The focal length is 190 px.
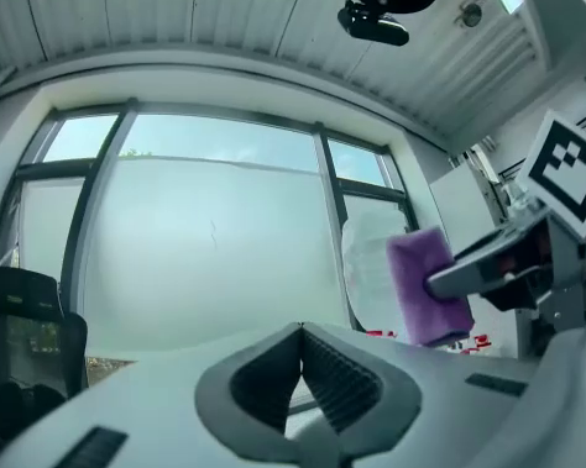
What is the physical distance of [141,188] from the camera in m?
0.998

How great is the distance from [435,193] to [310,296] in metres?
1.436

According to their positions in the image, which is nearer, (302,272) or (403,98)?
(302,272)

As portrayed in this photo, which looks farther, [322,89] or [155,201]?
[322,89]

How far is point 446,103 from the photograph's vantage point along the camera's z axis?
1.554 meters

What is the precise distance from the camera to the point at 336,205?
1355mm

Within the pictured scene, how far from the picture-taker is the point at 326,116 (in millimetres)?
1574

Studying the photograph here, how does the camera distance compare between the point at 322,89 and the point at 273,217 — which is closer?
the point at 273,217

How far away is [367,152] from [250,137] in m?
1.302

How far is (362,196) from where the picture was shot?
1.570 m

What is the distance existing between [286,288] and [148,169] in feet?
3.979

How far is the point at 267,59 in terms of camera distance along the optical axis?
1155mm

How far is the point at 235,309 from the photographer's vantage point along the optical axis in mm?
966

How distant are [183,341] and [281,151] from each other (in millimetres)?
1488

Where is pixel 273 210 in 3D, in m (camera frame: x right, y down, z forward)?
(-0.131, -0.160, 1.254)

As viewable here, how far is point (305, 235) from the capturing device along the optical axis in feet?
4.160

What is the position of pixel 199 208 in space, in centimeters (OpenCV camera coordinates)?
(-58.4, -16.1, 109.1)
